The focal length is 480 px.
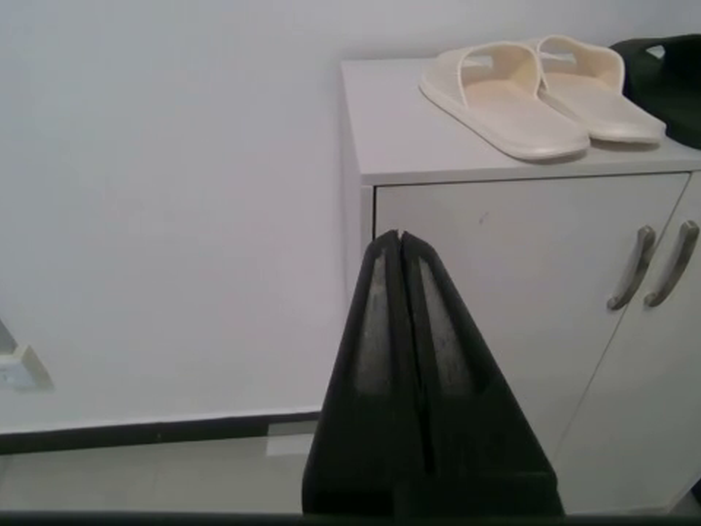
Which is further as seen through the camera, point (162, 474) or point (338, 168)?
point (162, 474)

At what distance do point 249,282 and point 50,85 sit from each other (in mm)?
320

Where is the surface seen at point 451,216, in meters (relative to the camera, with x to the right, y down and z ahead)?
(0.069, -0.031, 0.320)

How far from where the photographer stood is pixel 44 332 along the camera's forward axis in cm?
68.6

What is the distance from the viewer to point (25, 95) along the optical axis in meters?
0.49

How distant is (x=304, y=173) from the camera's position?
0.57 meters

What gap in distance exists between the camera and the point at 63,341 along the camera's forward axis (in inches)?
27.51

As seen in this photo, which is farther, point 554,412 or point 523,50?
point 554,412

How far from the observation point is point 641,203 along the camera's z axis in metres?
0.34

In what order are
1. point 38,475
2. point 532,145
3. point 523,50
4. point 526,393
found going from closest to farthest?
point 532,145
point 523,50
point 526,393
point 38,475

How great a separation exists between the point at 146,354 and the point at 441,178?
0.60 meters

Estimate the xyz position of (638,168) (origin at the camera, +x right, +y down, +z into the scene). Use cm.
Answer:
(19.8, -6.5, 31.8)

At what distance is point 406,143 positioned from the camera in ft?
1.06

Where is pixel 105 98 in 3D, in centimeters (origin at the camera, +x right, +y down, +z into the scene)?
(-25.9, -17.4, 50.3)

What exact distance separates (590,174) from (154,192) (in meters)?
0.47

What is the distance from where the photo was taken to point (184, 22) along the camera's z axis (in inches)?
18.43

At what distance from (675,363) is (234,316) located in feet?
1.80

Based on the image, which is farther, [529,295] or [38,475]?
[38,475]

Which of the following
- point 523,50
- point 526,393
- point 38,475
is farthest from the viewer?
point 38,475

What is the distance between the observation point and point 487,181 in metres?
0.31

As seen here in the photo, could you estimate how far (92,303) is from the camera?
0.66 metres

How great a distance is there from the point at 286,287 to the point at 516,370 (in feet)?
1.13

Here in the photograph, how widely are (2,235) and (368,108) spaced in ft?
1.64
